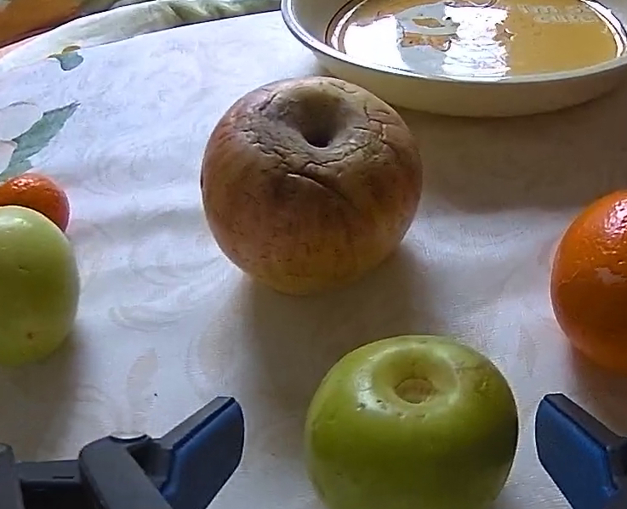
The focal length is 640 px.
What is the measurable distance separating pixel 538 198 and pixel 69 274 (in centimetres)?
17.2

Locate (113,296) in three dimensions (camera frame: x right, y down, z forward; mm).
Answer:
(-75, 15, 228)

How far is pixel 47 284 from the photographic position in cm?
19.6

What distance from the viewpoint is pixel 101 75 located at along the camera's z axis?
0.352m

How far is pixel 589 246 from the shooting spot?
161mm

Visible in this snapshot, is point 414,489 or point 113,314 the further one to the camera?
point 113,314

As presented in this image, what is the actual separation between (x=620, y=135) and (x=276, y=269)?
6.39 inches

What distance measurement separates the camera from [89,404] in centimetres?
19.6

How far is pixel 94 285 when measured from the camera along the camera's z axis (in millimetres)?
233

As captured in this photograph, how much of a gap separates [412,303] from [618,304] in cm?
7.0

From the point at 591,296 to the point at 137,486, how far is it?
12.4 centimetres

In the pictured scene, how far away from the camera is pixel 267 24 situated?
1.184ft

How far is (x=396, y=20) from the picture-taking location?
12.91 inches

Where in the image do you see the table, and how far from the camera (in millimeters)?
(186, 94), 317 millimeters

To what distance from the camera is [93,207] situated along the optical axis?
0.265 meters

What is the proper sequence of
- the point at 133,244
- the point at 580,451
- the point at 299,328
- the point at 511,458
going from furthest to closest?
the point at 133,244, the point at 299,328, the point at 511,458, the point at 580,451

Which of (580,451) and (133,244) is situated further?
(133,244)

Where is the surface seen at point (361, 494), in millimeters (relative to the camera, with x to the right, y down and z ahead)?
(9, 51, 128)
